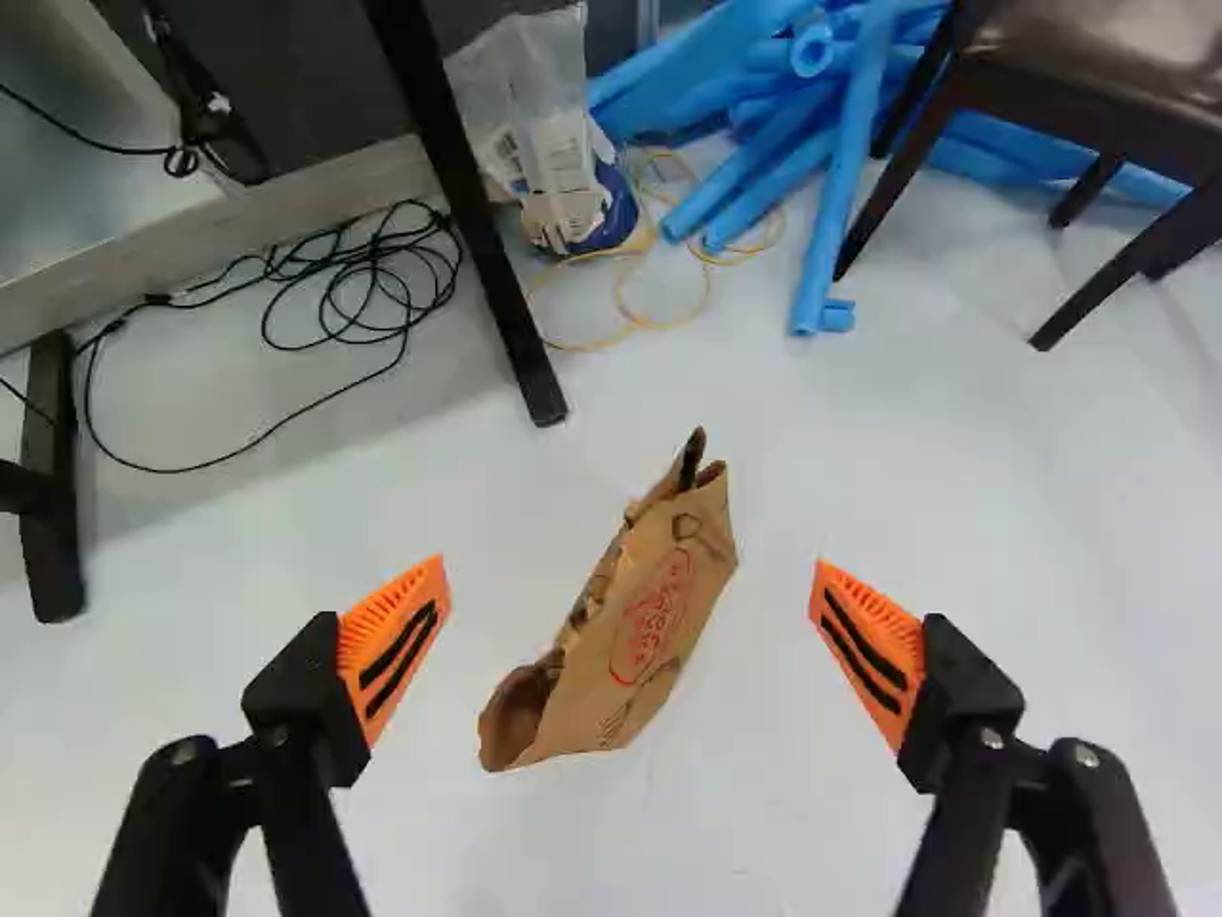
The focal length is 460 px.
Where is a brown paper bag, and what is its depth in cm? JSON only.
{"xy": [638, 616], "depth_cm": 53.2}
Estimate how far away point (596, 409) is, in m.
0.856
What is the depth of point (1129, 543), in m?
0.791
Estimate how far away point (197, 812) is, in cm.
9.3
